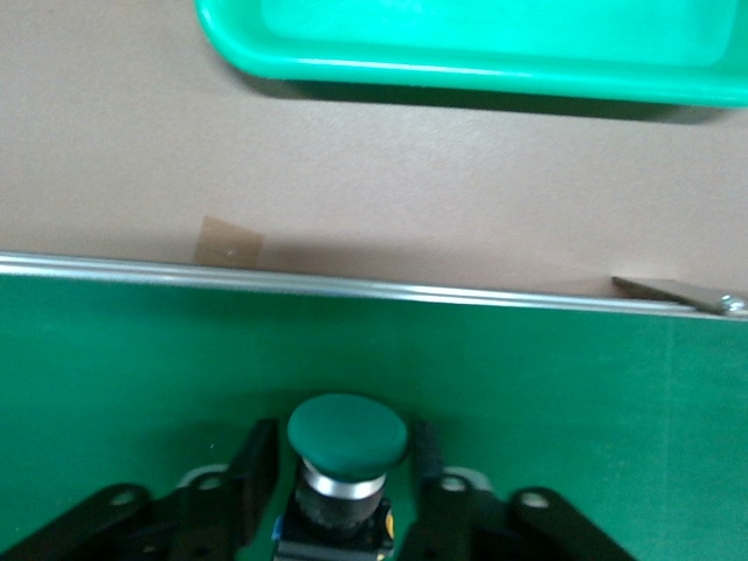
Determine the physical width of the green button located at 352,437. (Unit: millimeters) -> 35 millimeters, roughly.
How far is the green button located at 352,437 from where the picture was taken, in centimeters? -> I'd estimate 13.3 centimeters.
